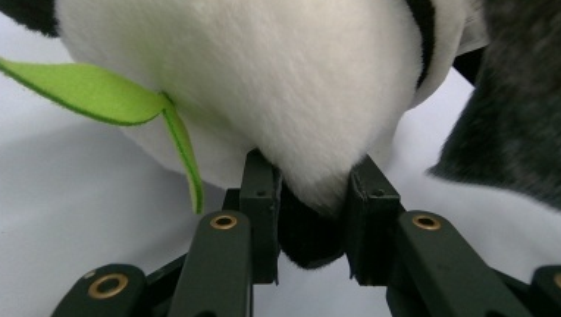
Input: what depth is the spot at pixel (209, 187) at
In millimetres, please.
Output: 176 mm
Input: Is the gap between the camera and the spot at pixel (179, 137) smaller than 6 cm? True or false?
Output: False
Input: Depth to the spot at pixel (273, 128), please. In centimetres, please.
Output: 8.6 cm
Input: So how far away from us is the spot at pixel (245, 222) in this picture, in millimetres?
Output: 70 mm
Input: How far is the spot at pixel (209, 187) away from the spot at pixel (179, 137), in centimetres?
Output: 8.4 cm
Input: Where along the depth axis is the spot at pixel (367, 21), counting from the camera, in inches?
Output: 4.0 in
